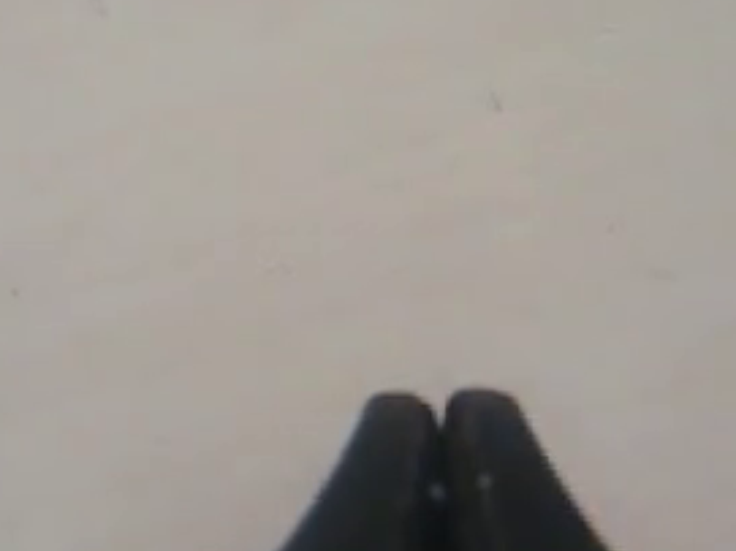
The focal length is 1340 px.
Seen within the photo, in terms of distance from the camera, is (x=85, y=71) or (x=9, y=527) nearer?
(x=9, y=527)

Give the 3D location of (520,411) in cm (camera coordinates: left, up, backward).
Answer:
(-3.5, -3.1, -30.9)

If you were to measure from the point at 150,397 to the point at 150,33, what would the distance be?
16.8 cm

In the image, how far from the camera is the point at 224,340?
0.354m

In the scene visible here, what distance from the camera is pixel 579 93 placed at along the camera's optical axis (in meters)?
0.378

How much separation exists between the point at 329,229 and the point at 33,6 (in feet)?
0.649

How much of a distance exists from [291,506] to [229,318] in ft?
0.214

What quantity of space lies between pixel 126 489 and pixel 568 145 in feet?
0.478

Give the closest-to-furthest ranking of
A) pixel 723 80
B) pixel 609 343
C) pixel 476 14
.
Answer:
pixel 609 343 < pixel 723 80 < pixel 476 14

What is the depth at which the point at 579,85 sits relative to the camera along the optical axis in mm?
380

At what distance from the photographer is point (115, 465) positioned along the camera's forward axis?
33.6cm

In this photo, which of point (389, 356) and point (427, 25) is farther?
point (427, 25)

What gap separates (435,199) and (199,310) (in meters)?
0.070

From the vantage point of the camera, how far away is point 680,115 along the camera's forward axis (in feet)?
1.181

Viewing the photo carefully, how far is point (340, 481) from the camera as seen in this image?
0.100 metres

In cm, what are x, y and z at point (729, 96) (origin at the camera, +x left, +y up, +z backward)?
(-9.9, 4.9, -35.9)

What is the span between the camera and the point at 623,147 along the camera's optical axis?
35.7 cm

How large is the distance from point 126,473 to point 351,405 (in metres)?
0.057

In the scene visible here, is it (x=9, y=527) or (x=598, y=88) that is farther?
(x=598, y=88)

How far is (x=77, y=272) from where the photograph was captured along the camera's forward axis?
39.0cm

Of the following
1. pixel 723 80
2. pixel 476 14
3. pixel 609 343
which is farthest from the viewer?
pixel 476 14

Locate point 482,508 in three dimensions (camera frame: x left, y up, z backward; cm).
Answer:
(-0.8, -1.6, -9.5)

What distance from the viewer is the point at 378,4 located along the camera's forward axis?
44.0 centimetres
